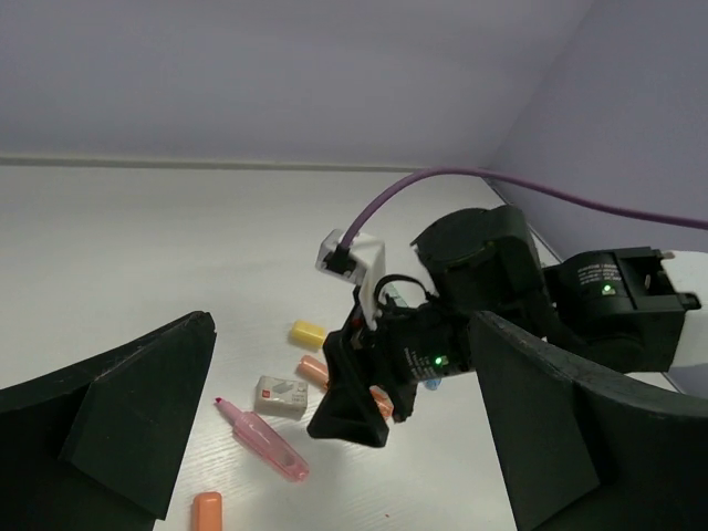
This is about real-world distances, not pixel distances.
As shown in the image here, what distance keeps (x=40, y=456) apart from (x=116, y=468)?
25mm

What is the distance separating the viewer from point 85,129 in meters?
0.609

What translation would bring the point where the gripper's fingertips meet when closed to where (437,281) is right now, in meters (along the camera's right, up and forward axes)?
(0.059, 0.010, 0.138)

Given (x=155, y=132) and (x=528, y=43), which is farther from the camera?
(x=528, y=43)

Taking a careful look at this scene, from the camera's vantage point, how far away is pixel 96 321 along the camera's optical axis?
1.476ft

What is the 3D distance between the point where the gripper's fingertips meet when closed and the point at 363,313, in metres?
0.187

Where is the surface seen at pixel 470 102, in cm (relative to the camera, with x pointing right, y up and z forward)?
(23.4, 34.9, 88.7)

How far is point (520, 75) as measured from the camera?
2.908 ft

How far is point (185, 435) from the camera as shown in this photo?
127 mm

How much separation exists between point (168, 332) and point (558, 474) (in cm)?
10.1

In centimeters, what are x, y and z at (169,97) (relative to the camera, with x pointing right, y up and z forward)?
(-27.3, 25.4, 62.6)

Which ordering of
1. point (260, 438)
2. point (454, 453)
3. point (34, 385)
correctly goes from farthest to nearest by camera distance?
point (454, 453) → point (260, 438) → point (34, 385)

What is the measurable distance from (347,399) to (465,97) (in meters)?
0.734

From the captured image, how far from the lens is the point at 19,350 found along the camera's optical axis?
40.4 cm

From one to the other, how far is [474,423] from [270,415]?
251 millimetres

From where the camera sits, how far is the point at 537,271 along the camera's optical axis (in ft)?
0.880

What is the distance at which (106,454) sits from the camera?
88 millimetres

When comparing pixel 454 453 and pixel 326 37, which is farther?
pixel 326 37

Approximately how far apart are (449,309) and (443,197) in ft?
2.016

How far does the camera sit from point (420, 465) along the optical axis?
0.468 m

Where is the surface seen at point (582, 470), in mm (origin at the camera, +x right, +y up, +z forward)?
(40, -35, 76)

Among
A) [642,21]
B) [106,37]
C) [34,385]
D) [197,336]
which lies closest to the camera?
[34,385]

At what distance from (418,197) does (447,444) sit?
0.491 metres

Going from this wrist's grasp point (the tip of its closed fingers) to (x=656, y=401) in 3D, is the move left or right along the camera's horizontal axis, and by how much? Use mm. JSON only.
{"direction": "right", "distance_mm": 54}

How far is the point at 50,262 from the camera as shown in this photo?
1.569ft

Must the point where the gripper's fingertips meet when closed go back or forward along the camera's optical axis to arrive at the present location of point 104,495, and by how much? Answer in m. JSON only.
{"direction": "back", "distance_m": 0.062}

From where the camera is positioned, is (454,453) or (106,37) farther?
(106,37)
